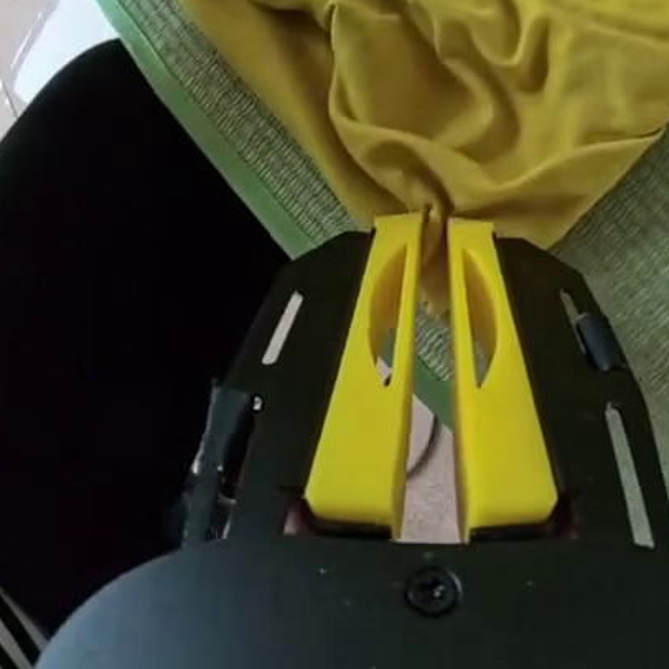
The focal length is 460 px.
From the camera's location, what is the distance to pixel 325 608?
5.2cm

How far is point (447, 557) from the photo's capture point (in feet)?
0.177

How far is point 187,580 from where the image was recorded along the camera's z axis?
0.056 meters

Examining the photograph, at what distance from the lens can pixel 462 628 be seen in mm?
48

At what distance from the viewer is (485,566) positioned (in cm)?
5.2
